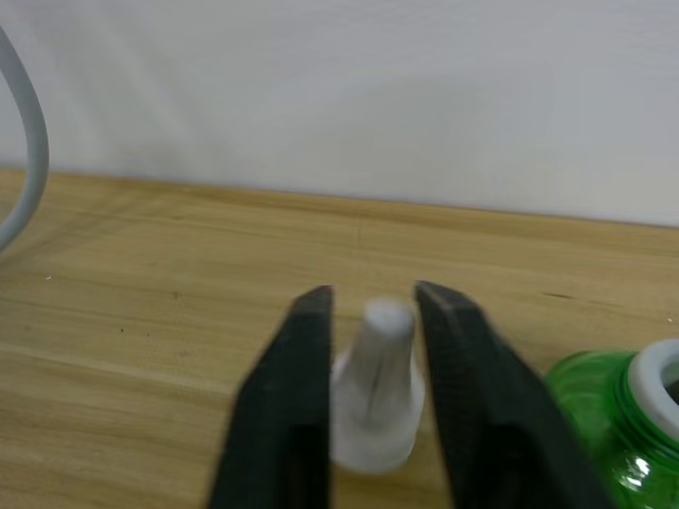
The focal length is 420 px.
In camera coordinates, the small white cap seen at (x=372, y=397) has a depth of 9.9 cm.
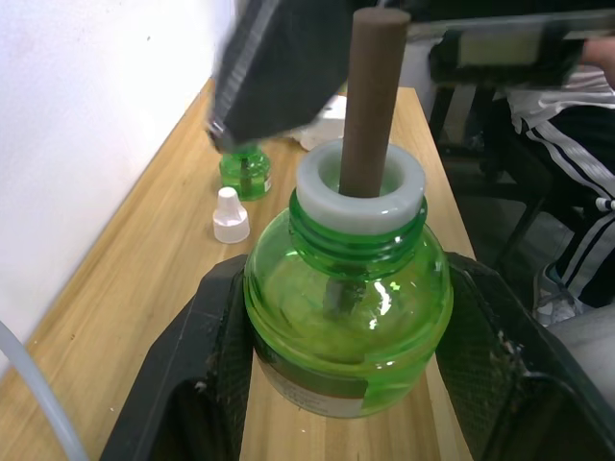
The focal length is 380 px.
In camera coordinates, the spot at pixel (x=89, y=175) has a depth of 27.0 cm.
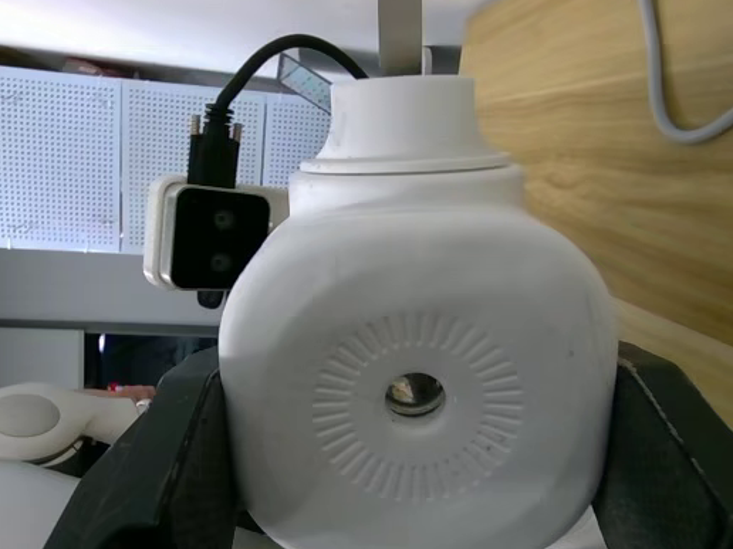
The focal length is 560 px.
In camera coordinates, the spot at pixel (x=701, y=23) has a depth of 31.1 cm.
